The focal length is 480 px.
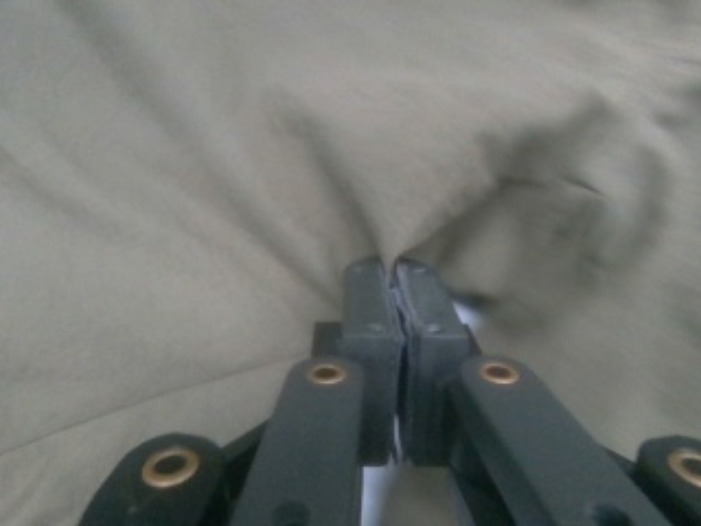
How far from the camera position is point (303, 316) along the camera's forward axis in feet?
0.386

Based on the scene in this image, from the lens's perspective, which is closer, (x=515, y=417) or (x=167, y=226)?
(x=515, y=417)

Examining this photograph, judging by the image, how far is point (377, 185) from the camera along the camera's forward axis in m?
0.115

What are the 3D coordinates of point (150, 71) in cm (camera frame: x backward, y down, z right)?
(-12.7, -5.2, -5.4)

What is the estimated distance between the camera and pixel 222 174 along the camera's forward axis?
0.123 metres

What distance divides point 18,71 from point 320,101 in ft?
0.280

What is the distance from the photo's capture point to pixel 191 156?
4.86 inches

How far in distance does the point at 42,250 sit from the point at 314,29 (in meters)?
0.094

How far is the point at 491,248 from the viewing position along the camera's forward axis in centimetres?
12.1

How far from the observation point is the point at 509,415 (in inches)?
2.45

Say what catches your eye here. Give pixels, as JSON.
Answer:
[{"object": "fabric", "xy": [539, 209]}]

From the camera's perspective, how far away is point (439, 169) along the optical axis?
11.1 cm

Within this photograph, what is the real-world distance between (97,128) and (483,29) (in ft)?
0.359

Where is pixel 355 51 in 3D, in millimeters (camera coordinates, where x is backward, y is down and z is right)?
(-133, -59, 1)

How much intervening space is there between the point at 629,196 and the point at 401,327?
0.232ft

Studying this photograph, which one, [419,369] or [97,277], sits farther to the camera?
[97,277]

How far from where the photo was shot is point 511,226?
0.120 m

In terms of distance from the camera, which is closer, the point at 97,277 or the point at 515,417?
the point at 515,417
